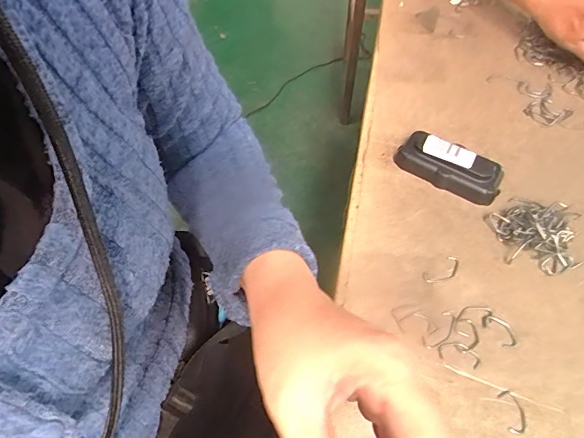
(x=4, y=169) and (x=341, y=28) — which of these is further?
(x=341, y=28)

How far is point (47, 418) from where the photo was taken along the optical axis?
157 millimetres

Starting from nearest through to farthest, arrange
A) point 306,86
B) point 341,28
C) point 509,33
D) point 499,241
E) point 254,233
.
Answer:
point 254,233 → point 499,241 → point 509,33 → point 306,86 → point 341,28

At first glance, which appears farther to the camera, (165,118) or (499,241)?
(499,241)

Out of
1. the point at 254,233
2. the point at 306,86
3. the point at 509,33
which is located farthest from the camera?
the point at 306,86

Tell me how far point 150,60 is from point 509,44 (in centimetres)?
55.9

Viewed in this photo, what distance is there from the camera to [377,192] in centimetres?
42.5

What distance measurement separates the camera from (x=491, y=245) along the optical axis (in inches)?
15.50

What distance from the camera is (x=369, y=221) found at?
0.406m

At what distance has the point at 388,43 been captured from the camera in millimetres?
565

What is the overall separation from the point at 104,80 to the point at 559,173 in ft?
1.543

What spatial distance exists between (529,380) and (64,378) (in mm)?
337

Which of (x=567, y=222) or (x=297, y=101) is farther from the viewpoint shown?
(x=297, y=101)

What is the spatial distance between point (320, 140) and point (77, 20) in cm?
155.3

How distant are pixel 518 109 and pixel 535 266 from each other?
0.737 feet

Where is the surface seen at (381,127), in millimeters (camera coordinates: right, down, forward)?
(107, -109, 476)

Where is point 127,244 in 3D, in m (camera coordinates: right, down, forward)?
(-0.073, 0.011, 0.177)

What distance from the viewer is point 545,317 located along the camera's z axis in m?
0.353

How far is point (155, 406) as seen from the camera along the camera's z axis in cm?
27.4

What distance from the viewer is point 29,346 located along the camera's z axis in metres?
0.151

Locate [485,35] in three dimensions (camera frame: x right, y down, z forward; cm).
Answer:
(28.9, -27.4, 59.8)

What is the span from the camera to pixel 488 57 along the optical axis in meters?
0.571

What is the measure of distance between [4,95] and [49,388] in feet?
0.371
